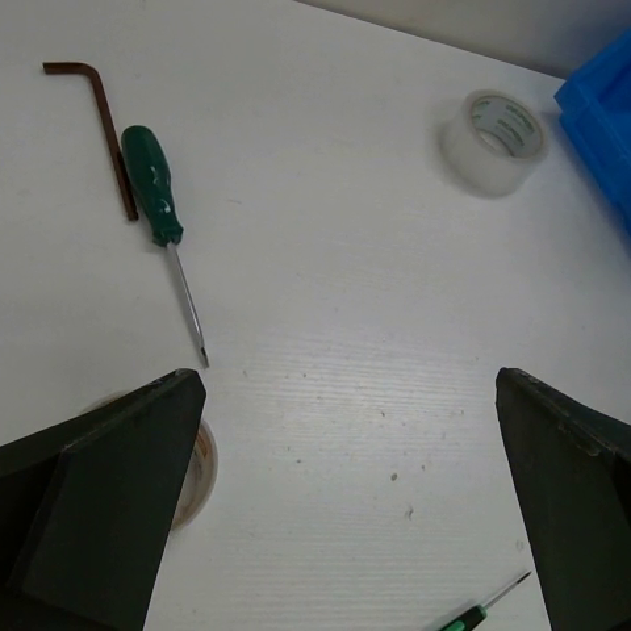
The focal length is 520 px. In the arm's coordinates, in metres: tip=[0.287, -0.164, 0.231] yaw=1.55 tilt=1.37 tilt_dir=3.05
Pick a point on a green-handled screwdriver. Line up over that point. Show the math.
Green-handled screwdriver: at (146, 164)
Where the gripper would land: (256, 493)
Error right in the image: about -0.105 m
Error up in the image: about 0.225 m
Image right, in the arm's axes = (cos(yaw), sin(yaw)) = (cos(1.55), sin(1.55)) = (0.021, 1.000)
Image up, in the arm's axes = (-sin(yaw), cos(yaw)) = (-1.000, 0.021)
Move = error right * image right + error up * image up = -0.105 * (0.021, 1.000) + 0.225 * (-1.000, 0.021) = (-0.227, -0.100) m
Target = tip + move = (0.287, -0.164) + (-0.227, -0.100) = (0.060, -0.264) m
Length of the move = sqrt((-0.227)^2 + (-0.100)^2) = 0.248 m
Already lined up (within 0.02 m)? 0.248 >= 0.02, so no
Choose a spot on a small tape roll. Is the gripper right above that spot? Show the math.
Small tape roll: at (506, 157)
Where the gripper would land: (256, 493)
Error right in the image: about 0.198 m
Error up in the image: about 0.300 m
Image right, in the arm's axes = (cos(yaw), sin(yaw)) = (cos(1.55), sin(1.55)) = (0.021, 1.000)
Image up, in the arm's axes = (-sin(yaw), cos(yaw)) = (-1.000, 0.021)
Move = error right * image right + error up * image up = 0.198 * (0.021, 1.000) + 0.300 * (-1.000, 0.021) = (-0.296, 0.204) m
Target = tip + move = (0.287, -0.164) + (-0.296, 0.204) = (-0.009, 0.040) m
Length of the move = sqrt((-0.296)^2 + 0.204^2) = 0.359 m
Lined up (within 0.02 m)? 0.359 >= 0.02, so no
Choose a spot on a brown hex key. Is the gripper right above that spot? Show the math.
Brown hex key: at (53, 66)
Where the gripper would land: (256, 493)
Error right in the image: about -0.195 m
Error up in the image: about 0.321 m
Image right, in the arm's axes = (cos(yaw), sin(yaw)) = (cos(1.55), sin(1.55)) = (0.021, 1.000)
Image up, in the arm's axes = (-sin(yaw), cos(yaw)) = (-1.000, 0.021)
Move = error right * image right + error up * image up = -0.195 * (0.021, 1.000) + 0.321 * (-1.000, 0.021) = (-0.325, -0.188) m
Target = tip + move = (0.287, -0.164) + (-0.325, -0.188) = (-0.038, -0.352) m
Length of the move = sqrt((-0.325)^2 + (-0.188)^2) = 0.375 m
Lined up (within 0.02 m)? 0.375 >= 0.02, so no
